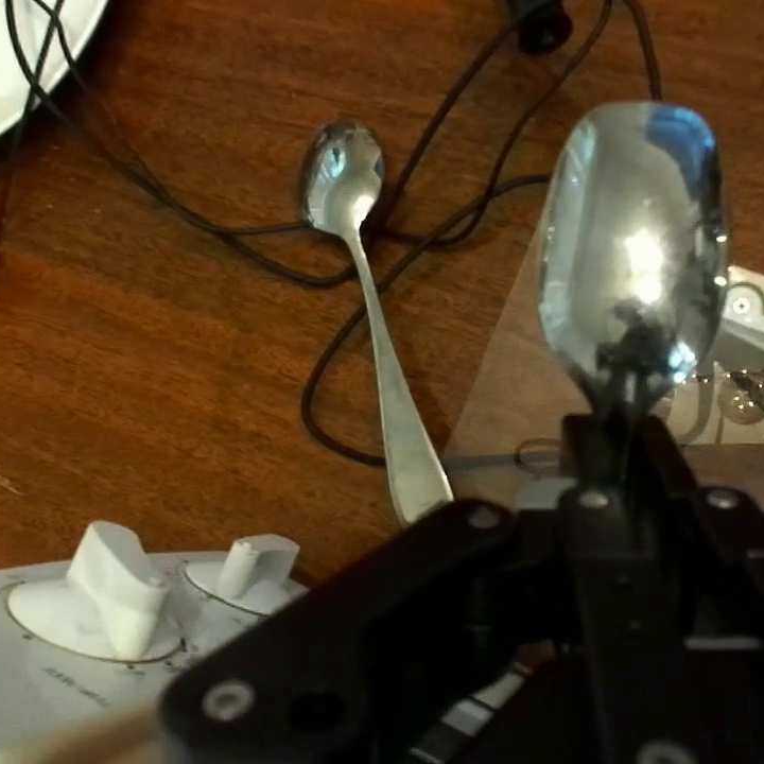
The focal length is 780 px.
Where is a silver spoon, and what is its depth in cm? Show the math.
Pixel: (634, 229)
Opposite edges: (630, 103), (630, 422)
Apparent span = 422 − 103 = 319 px
Actual span ≈ 6.5 cm
Depth = focal length × actual span ÷ apparent span = 780 × 6.5 ÷ 319 = 15.9 cm
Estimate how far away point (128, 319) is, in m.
0.36
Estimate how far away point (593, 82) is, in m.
0.34
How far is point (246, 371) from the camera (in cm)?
34.5
